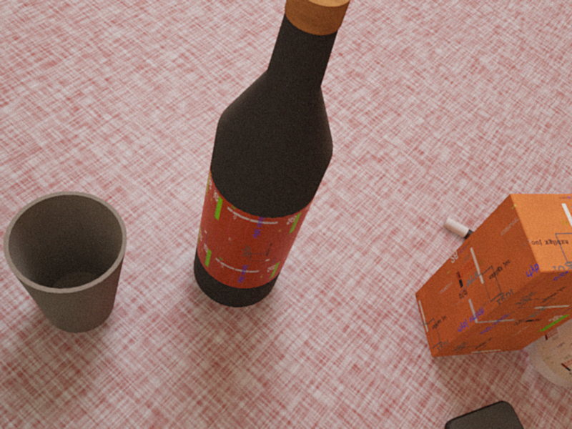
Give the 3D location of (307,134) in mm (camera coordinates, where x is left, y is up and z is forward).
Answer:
(-12, 46, 338)

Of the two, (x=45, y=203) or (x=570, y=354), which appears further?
(x=570, y=354)

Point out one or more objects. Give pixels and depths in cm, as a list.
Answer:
- bottle (268, 161): 34.3 cm
- cup (68, 257): 47.0 cm

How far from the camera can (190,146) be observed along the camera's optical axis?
58.7cm

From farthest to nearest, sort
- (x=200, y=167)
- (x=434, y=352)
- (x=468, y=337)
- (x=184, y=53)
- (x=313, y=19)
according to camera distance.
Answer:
(x=184, y=53) > (x=200, y=167) > (x=434, y=352) > (x=468, y=337) > (x=313, y=19)

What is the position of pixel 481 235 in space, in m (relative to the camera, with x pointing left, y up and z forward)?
(-0.148, -0.016, 0.444)

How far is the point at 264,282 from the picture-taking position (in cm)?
47.8

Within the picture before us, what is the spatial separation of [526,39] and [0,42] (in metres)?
0.66

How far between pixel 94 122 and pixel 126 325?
21.5 centimetres

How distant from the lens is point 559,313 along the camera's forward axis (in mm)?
462

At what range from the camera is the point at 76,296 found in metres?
0.39

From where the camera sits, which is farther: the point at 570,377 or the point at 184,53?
the point at 184,53

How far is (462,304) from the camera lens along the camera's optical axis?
1.545 feet

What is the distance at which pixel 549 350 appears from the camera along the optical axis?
0.52 m

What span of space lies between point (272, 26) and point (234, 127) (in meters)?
0.40

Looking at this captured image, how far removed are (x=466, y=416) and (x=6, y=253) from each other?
1.241 feet

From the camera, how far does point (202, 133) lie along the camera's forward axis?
0.60m

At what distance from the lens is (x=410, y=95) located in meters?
0.69
